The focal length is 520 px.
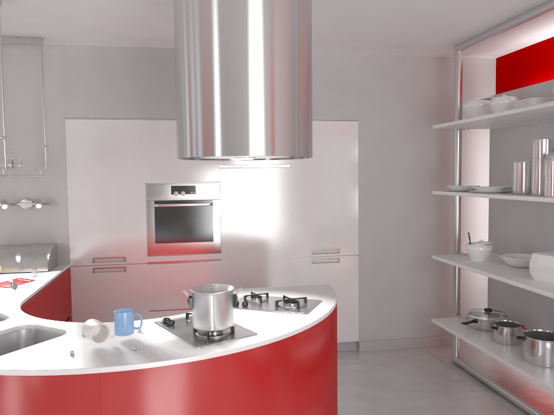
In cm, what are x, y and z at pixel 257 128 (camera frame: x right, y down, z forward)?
(-8, -33, 218)

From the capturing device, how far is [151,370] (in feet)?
6.35

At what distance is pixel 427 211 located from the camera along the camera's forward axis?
15.3 ft

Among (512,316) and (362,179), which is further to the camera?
(362,179)

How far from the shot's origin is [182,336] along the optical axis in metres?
2.23

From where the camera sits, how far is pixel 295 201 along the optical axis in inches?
175

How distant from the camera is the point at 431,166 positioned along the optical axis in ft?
15.2

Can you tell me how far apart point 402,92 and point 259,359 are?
3.12 meters

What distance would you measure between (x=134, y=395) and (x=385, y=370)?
8.87 feet

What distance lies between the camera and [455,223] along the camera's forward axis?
13.8 feet

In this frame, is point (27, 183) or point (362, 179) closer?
point (27, 183)

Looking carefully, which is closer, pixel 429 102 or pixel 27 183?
pixel 27 183

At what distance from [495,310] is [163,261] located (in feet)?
8.69

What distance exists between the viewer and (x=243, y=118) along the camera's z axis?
2171mm

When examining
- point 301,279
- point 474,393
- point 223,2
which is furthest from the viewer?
point 301,279

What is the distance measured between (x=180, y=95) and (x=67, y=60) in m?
2.21

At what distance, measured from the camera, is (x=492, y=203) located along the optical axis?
14.0 feet

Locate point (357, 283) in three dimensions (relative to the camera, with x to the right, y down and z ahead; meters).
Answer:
(0.71, 0.67, 4.58)

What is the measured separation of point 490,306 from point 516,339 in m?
0.88

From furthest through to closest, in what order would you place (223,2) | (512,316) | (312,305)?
(512,316), (312,305), (223,2)

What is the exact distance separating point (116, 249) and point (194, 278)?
0.67 m

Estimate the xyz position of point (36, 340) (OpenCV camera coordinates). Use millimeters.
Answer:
(-1135, 628, 2453)

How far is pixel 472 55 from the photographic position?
4554 mm
